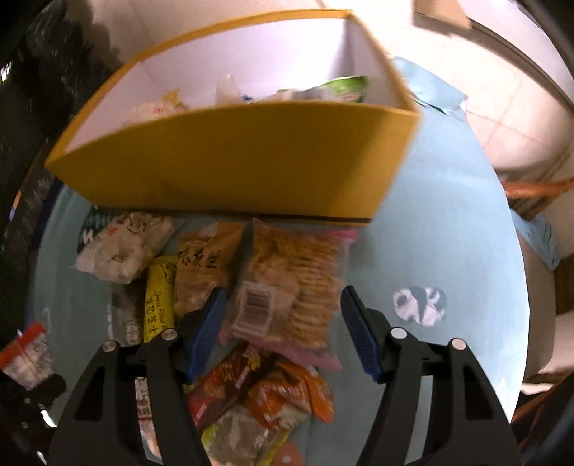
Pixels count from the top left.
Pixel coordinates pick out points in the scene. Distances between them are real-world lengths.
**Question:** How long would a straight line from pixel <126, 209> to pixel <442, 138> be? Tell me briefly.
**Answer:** Around 39.1 centimetres, point to point.

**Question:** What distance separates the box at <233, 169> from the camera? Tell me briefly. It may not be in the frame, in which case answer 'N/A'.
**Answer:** Somewhere near 12.3 centimetres.

